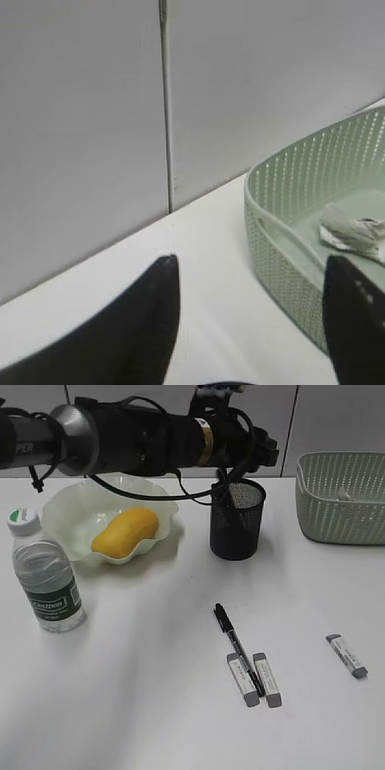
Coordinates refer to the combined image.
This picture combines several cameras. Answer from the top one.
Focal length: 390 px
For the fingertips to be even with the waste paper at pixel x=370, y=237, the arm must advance 7 inches.
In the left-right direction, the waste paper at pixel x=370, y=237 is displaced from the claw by 4 inches right.
